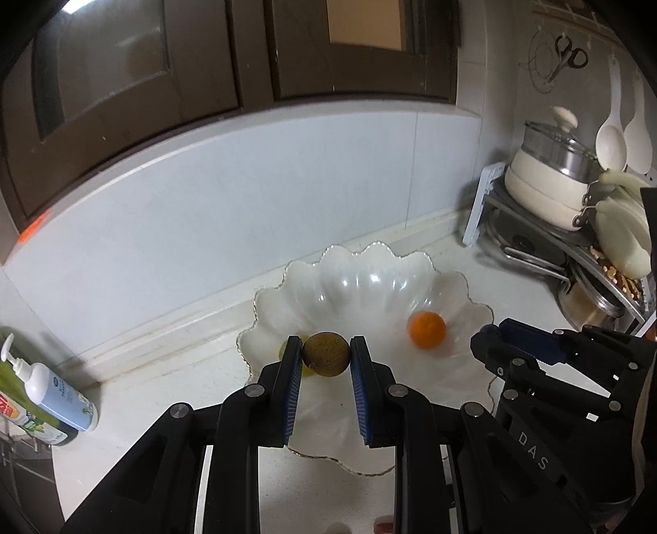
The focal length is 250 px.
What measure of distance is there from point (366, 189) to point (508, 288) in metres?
0.30

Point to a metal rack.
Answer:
(562, 241)

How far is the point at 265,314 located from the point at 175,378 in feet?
0.54

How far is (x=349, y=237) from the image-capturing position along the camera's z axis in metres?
0.36

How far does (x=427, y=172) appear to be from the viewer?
35.4 cm

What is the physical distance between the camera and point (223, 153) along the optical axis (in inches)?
8.25

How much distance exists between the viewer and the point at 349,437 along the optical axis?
218 mm

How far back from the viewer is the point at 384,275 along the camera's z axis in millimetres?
342

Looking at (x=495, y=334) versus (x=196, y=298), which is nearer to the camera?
(x=495, y=334)

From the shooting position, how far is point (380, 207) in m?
0.36

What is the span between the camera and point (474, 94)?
0.31 metres

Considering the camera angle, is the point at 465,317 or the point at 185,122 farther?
the point at 465,317

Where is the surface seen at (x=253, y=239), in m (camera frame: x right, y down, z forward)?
(-0.086, -0.047, 0.289)

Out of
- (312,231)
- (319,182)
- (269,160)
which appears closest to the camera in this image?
(269,160)

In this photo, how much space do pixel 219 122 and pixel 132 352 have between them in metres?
0.33

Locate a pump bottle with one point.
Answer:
(49, 394)

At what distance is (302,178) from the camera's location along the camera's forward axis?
270mm

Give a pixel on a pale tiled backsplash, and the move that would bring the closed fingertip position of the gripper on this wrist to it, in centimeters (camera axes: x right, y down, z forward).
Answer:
[246, 197], offset (-8.5, -12.2, 12.2)

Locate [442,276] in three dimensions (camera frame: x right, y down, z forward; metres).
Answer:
(0.155, -0.003, 0.307)

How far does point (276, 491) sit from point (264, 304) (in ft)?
0.71
